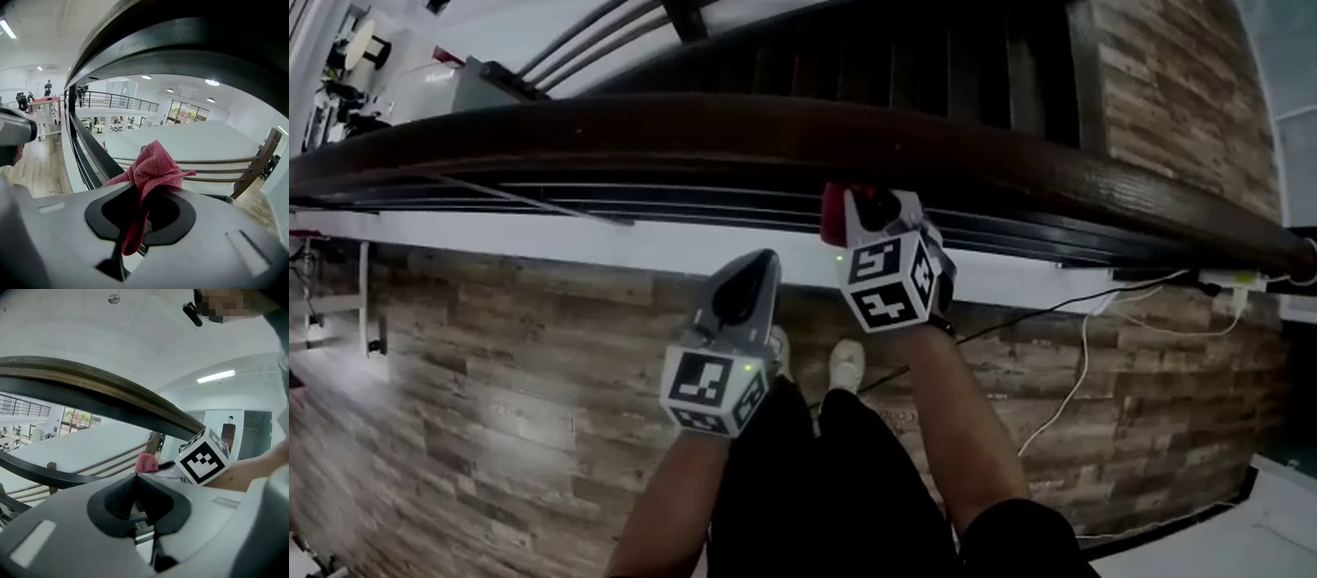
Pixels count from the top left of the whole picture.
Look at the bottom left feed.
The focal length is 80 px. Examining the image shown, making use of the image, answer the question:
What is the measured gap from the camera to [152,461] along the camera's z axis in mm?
219

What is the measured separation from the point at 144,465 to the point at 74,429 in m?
7.175

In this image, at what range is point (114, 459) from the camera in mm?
1493

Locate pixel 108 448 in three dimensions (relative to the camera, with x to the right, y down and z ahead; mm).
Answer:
(-647, 280, 1425)

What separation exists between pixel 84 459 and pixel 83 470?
0.211m

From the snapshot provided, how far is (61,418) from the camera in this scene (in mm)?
4461

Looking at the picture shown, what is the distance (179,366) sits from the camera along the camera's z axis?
4.477 feet

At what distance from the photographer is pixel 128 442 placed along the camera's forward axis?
160.1 cm

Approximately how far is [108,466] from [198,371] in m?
2.216

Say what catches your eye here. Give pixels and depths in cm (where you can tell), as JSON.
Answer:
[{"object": "handrail", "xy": [97, 390]}, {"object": "cloth", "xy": [146, 463], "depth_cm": 21.8}]

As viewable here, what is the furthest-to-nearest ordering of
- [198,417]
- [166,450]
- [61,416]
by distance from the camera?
[61,416]
[166,450]
[198,417]

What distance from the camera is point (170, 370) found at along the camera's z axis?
5.250 feet

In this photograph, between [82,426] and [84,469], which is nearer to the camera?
[84,469]

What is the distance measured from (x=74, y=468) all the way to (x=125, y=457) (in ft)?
3.188

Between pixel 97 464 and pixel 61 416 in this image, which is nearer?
pixel 97 464

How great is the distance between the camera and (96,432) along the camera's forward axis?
130.9 cm

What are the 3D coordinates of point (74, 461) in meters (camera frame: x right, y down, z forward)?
(-1.205, 0.502, 1.155)

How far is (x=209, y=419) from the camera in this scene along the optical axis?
8.058 feet
